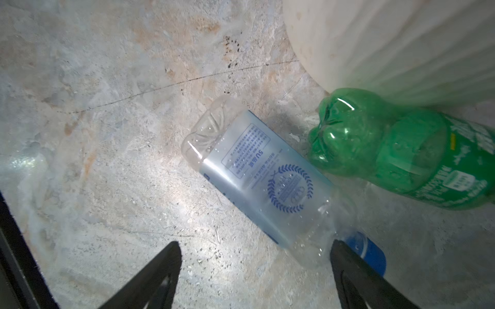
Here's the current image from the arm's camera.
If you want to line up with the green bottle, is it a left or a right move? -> right
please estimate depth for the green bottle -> 10.3 cm
